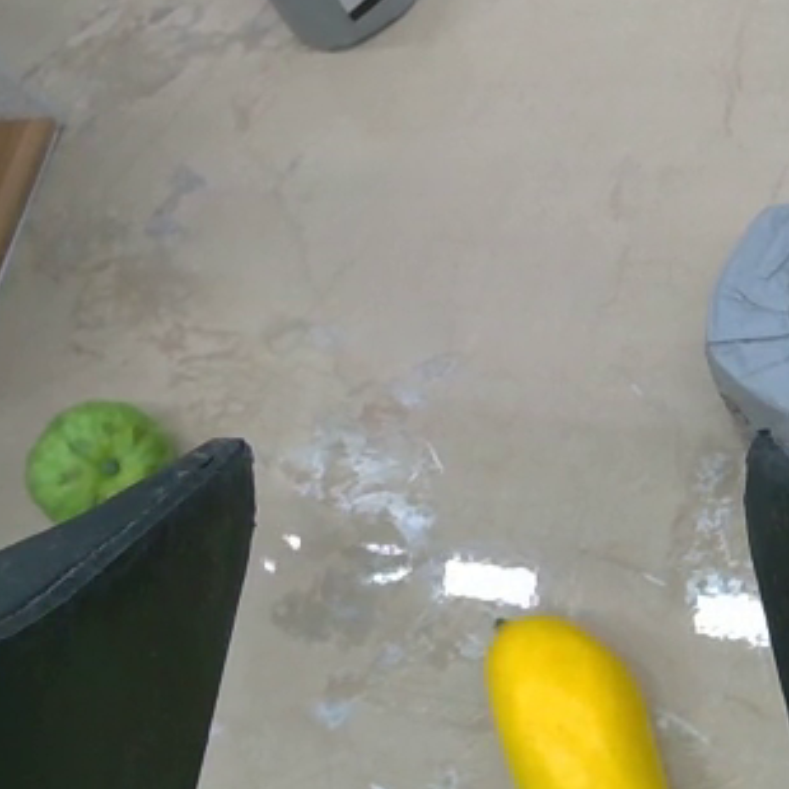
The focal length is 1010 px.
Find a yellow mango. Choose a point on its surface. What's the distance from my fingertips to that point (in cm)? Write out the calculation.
Where the fingertips would meet: at (494, 456), depth ≈ 14.9 cm
Yellow mango: at (581, 741), depth ≈ 41.2 cm
Forward = object depth - fingertip depth = 41.2 - 14.9 = 26.3 cm
Right of the fingertips ≈ 3.3 cm
Down from the fingertips ≈ 14.9 cm
Total distance = sqrt(forward^2 + right^2 + down^2) = sqrt(26.3^2 + 3.3^2 + 14.9^2) = 30.4 cm
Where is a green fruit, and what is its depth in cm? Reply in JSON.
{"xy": [95, 459], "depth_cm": 53.1}
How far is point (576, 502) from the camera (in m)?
0.510
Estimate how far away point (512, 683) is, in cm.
43.1
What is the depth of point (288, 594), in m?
0.535
